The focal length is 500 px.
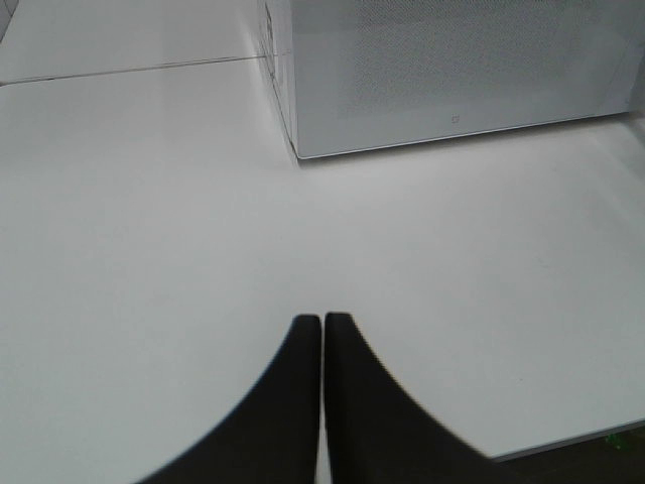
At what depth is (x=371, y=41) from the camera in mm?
431

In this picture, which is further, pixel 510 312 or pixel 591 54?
pixel 591 54

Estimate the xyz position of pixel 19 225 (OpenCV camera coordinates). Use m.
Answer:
(-0.284, 0.005, 0.474)

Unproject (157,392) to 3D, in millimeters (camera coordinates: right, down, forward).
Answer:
(-117, 124, 360)

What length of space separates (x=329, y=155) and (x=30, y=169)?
12.34 inches

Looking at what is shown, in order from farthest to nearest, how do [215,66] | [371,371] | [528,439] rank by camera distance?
[215,66]
[528,439]
[371,371]

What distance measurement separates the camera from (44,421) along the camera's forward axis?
347mm

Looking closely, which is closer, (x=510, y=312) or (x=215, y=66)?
(x=510, y=312)

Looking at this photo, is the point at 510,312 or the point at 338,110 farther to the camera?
the point at 338,110

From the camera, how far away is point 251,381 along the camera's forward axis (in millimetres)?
365

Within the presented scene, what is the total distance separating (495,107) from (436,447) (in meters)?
0.498

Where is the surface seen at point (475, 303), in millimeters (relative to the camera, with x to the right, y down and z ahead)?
(126, 68, 408)

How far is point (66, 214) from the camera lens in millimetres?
482

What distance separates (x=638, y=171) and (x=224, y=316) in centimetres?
43.4

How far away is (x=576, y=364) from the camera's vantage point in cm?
37.1

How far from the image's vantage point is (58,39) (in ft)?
2.331

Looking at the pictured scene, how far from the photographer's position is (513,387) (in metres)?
0.359

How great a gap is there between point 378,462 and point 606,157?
555 millimetres

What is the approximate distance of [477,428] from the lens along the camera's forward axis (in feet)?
1.117

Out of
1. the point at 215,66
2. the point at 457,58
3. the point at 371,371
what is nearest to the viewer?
the point at 371,371

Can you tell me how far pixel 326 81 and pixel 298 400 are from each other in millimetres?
400

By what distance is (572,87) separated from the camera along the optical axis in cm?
51.5
